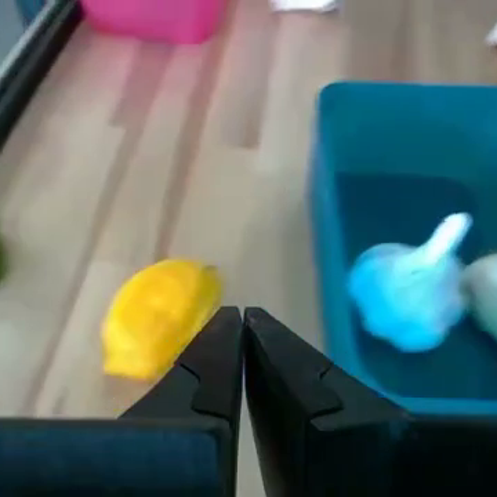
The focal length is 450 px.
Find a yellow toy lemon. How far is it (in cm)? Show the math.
Pixel: (158, 316)
Edge pixels: (108, 374), (197, 263)
Size in pixels = sqrt((197 - 108)^2 + (374 - 263)^2) = 142 px
Real size: about 6.8 cm
Depth = focal length * real size / size in pixels = 450 * 6.8 / 142 = 21.5 cm
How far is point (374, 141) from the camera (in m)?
0.291
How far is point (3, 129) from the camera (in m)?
0.326
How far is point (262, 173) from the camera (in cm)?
31.0
